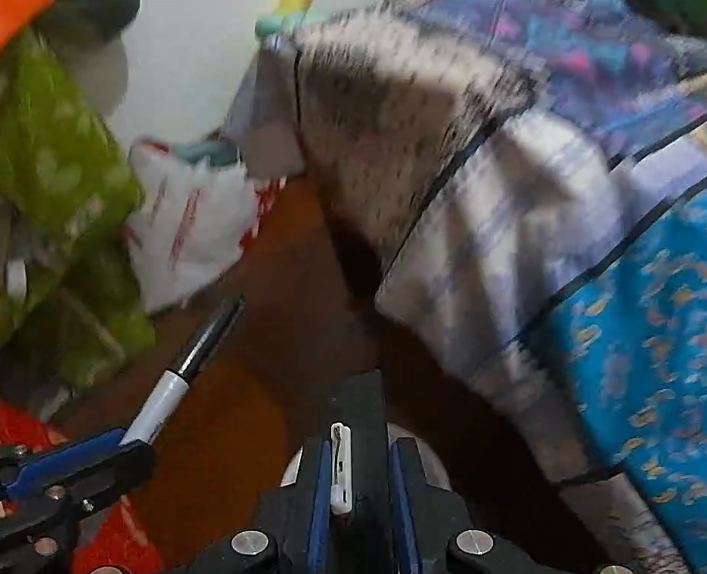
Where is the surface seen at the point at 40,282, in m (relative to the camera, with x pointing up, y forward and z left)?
(0.017, 0.511, 0.407)

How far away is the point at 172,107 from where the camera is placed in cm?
91.5

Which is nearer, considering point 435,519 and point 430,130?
point 435,519

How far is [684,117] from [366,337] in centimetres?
56.3

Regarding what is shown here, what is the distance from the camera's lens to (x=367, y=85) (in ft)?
1.078

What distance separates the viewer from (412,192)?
32.2cm

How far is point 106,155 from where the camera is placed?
49.0cm

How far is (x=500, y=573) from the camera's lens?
0.198ft

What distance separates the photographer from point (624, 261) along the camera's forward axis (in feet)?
0.831

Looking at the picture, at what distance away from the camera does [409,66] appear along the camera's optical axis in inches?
11.93

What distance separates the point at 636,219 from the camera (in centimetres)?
24.8

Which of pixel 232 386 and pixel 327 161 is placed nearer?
pixel 327 161

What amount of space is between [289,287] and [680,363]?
67.8 cm

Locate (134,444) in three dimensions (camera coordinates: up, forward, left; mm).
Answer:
(-63, 170, 91)

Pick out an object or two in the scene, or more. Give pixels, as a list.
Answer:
- small white pin [339, 466]

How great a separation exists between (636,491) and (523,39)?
33.9cm

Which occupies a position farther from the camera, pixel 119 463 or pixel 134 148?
pixel 134 148

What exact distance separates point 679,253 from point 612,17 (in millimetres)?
329
